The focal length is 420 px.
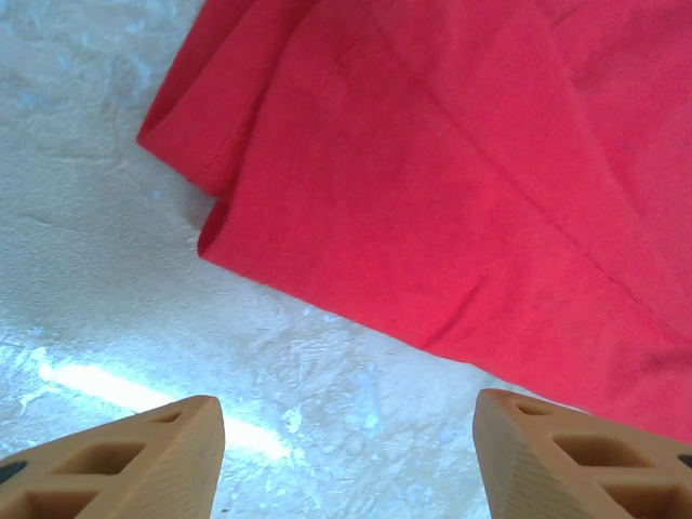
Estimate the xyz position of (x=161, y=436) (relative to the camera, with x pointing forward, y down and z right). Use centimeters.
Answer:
(7.2, 3.1, -3.1)

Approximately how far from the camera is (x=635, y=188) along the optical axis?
0.197 meters

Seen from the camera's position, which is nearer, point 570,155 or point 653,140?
point 570,155

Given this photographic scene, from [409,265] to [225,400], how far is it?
0.076m

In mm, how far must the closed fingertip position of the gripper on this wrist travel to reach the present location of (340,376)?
60

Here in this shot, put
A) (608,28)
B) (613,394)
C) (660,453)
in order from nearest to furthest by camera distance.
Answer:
(660,453)
(608,28)
(613,394)

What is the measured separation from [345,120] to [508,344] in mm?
122

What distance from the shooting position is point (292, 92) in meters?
0.113

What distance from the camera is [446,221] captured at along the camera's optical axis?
151mm

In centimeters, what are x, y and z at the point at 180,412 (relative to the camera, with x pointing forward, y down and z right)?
(8.2, 3.1, -3.2)

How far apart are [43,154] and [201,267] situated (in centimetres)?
4.5

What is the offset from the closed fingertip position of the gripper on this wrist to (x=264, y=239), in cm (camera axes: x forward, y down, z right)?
(2.6, -3.9, -2.3)

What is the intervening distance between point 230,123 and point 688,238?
0.862 feet

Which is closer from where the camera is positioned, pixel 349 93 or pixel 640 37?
pixel 349 93

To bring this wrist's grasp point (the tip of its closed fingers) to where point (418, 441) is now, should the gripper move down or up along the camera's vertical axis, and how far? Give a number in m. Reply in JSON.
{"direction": "down", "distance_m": 0.047}

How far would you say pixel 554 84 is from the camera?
0.506 ft

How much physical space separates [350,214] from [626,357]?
0.197 metres

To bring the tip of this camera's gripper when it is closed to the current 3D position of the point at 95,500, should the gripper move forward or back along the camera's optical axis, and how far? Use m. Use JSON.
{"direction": "back", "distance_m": 0.038}

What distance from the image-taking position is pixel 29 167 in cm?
9.3

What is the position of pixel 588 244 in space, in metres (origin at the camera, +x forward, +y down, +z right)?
(0.189, -0.005, 0.112)

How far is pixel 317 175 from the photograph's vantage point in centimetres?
12.3

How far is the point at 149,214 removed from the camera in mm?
108

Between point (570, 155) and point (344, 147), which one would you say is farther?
point (570, 155)

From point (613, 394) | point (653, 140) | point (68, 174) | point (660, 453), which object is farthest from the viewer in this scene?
point (613, 394)

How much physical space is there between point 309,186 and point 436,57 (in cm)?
5.7

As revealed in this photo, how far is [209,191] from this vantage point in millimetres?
111

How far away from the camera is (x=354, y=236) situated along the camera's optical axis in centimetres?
13.5
